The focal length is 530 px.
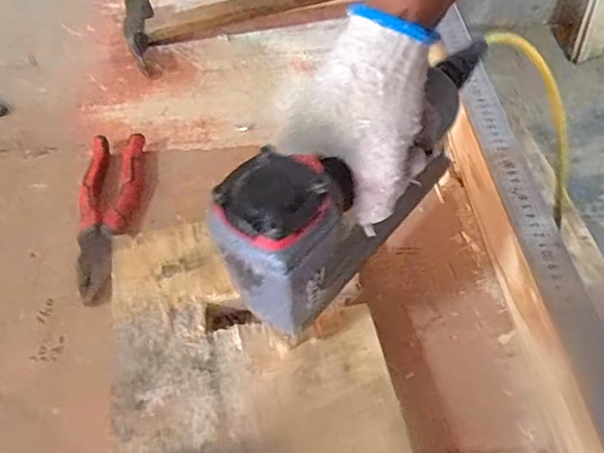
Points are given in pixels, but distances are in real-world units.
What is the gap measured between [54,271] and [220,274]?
0.530ft

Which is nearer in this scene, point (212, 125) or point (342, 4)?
point (212, 125)

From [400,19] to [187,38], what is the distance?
1.521 ft

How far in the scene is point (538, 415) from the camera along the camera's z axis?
393mm

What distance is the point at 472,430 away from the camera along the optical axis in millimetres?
391

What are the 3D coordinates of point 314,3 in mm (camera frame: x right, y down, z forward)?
(15, -285, 670)

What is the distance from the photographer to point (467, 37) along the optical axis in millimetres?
421

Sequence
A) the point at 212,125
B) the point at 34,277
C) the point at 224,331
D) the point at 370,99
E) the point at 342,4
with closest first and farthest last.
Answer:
the point at 370,99 → the point at 224,331 → the point at 34,277 → the point at 212,125 → the point at 342,4

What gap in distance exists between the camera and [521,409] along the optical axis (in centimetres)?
39.6

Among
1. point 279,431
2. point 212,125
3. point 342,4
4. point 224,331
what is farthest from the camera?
point 342,4

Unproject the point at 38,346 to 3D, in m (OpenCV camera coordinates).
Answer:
(-0.217, 0.098, 0.433)

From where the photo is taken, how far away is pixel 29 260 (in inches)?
18.97

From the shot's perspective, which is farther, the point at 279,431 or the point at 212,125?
the point at 212,125

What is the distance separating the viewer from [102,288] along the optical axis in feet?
1.48

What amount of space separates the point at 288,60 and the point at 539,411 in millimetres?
482

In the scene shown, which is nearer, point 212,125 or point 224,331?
point 224,331

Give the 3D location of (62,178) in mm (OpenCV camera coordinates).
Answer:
(-250, -50, 550)

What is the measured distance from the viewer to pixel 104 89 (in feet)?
2.09

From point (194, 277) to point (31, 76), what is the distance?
0.41 m

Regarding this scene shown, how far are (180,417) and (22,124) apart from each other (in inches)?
16.33

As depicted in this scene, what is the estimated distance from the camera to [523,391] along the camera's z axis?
404mm

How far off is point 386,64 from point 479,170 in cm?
21.0

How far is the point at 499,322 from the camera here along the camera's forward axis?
1.419 feet
